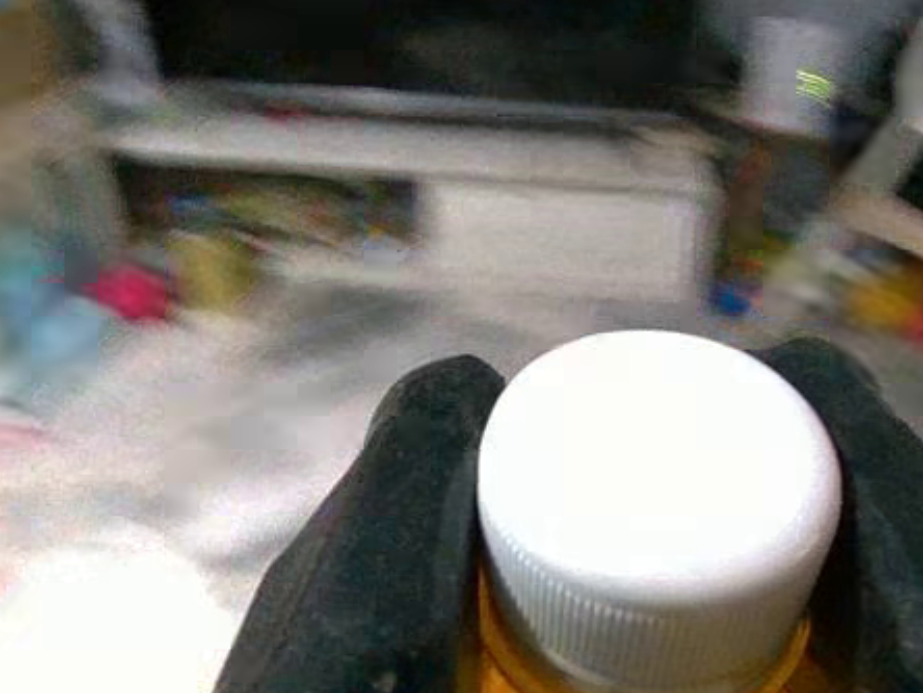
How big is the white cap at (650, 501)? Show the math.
True size ~ 3.0 cm
Opposite edges: (578, 687), (713, 344)
Apparent size = sqrt((713 - 578)**2 + (687 - 344)**2) = 369 px
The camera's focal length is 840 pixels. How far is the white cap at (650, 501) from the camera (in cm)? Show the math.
Distance = focal length * true size / apparent size = 840 * 3.0 / 369 = 6.8 cm
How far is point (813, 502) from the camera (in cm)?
6.2
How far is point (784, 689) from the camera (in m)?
0.07
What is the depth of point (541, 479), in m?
0.06
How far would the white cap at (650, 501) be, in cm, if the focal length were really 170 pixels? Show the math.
Distance = focal length * true size / apparent size = 170 * 3.0 / 369 = 1.4 cm
